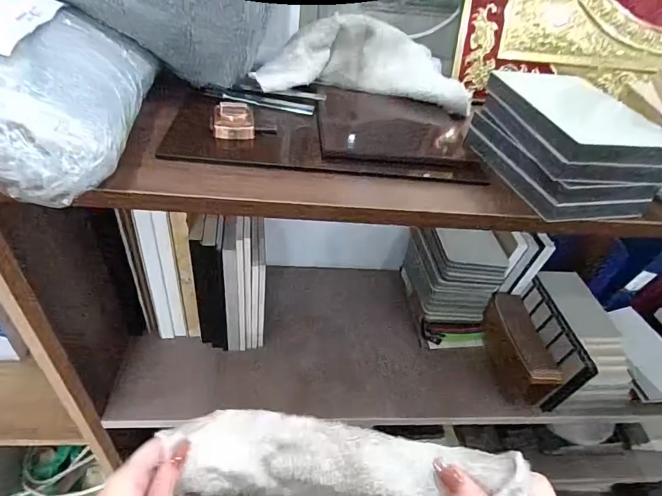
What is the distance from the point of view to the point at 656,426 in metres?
0.824

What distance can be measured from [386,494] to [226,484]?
13.0cm

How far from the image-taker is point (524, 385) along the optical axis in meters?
0.593

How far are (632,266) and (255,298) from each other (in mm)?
621

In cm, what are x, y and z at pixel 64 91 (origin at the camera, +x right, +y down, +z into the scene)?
(-18.2, -10.7, 27.5)

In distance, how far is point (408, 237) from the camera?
2.585 ft

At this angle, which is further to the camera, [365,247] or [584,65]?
[365,247]

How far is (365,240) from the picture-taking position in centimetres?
80.0

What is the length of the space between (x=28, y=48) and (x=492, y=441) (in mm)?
892

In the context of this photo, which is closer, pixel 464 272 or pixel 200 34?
pixel 200 34

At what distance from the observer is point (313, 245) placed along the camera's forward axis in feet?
2.636

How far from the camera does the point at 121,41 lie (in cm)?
37.8

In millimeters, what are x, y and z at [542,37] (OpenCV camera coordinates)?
(263, -262, 520)

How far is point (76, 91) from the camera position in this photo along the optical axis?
0.282 m

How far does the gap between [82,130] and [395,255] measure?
0.612 metres

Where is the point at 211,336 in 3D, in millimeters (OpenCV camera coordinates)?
(-182, 135, 621)

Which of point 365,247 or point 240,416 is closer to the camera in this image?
point 240,416

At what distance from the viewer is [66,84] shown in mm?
279

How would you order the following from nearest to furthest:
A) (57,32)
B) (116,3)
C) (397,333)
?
(57,32)
(116,3)
(397,333)

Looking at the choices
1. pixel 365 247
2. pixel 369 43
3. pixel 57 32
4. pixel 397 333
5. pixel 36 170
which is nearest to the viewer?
pixel 36 170

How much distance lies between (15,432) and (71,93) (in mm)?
618

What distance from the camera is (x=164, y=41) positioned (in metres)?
0.392

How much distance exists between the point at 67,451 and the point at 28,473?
69 millimetres
